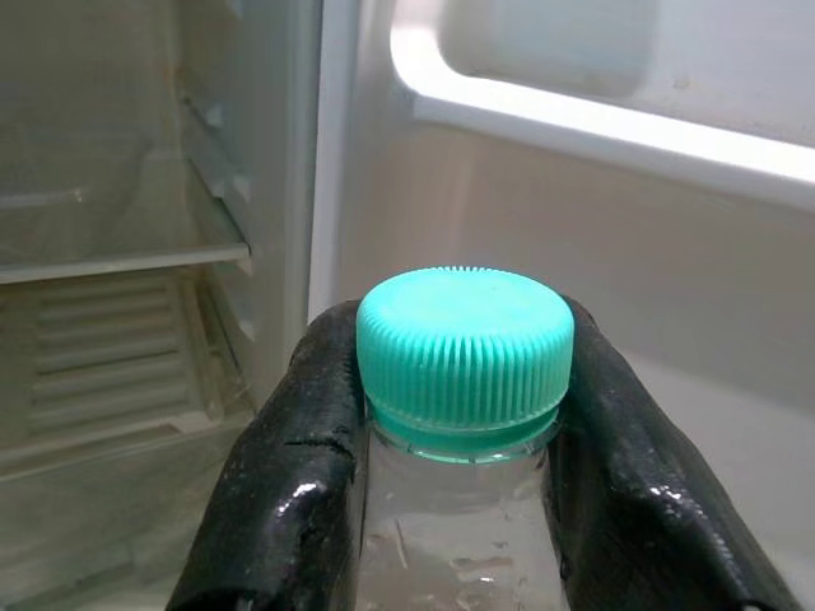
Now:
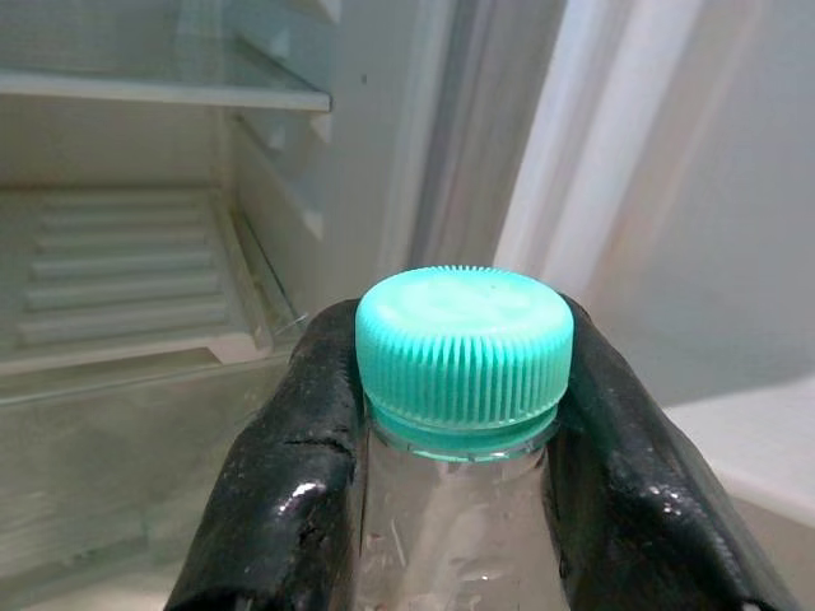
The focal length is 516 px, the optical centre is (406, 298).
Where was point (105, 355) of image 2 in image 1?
[93, 436]
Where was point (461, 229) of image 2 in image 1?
hidden
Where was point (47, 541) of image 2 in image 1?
[54, 571]
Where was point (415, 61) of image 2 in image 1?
[290, 258]
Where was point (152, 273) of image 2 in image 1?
[128, 360]
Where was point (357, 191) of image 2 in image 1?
[269, 321]
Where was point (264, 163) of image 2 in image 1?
[215, 267]
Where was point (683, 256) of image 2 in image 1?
hidden
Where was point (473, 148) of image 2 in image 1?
hidden
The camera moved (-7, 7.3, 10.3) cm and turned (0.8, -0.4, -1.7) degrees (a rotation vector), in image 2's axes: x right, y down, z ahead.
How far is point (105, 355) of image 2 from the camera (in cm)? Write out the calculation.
In image 1: (93, 436)
Lens distortion: small
Without the rotation = (93, 436) rotated by (-0.8, 0.4, 1.7) degrees = (93, 434)
Parallax in y = 434 - 355 = 79 px
Pixels from centre = 434 - 298 = 136 px
Depth = (focal length * move down - pixels from centre * move ahead) / parallax = (516 * 7.3 - 136 * 10.3) / 79 = (3766.8 - 1400.8) / 79 = 2366 / 79 = 29.9 cm
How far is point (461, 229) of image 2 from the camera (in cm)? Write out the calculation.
In image 1: hidden, so can't triangulate
Depth ~ 20.2 cm
